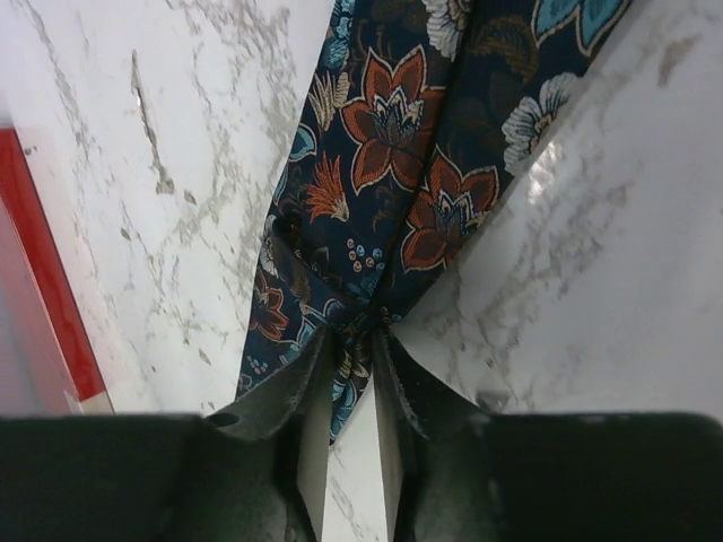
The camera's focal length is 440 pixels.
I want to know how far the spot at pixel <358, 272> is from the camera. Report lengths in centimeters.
Estimated at 13.3 centimeters.
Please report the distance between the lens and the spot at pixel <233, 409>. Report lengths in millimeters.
Its depth is about 79 millimeters.
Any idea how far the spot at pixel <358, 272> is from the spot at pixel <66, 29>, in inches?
Approximately 8.3 inches.
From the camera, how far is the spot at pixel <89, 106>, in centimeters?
The camera is 23.1 centimeters from the spot at pixel <89, 106>.
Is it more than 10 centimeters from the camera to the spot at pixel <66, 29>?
Yes
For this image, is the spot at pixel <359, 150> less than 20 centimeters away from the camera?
Yes
